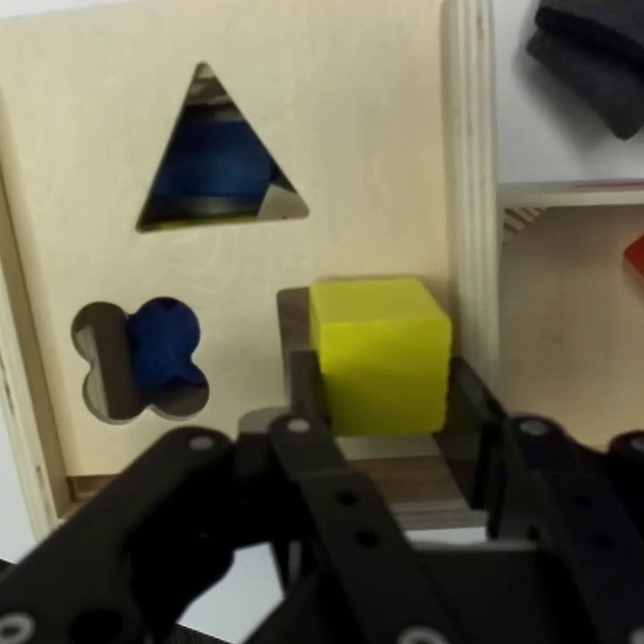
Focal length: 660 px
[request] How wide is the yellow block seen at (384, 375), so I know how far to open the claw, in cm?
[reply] Close to 3.2 cm.
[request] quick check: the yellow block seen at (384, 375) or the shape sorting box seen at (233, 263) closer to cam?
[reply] Closer: the yellow block
